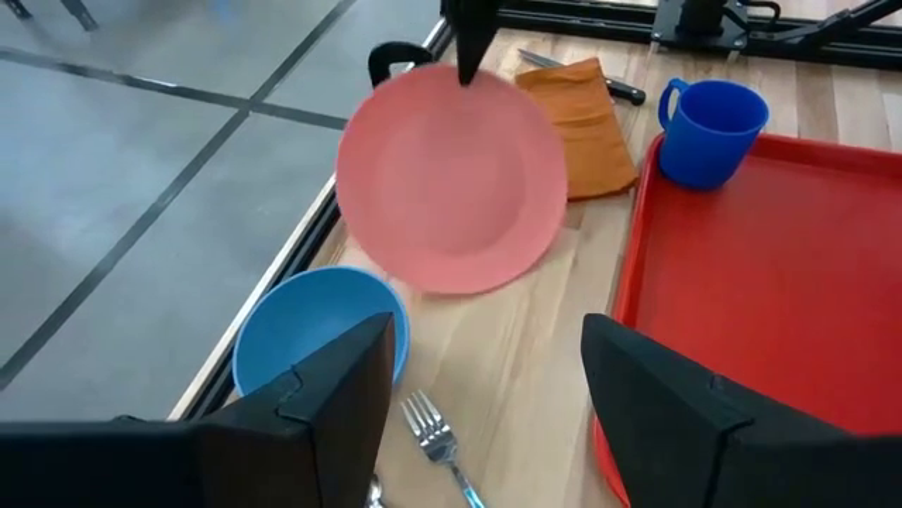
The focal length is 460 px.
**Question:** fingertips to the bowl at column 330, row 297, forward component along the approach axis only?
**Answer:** 30.3cm

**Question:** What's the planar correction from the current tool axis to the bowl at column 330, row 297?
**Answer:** 13.0cm to the left and 13.0cm down

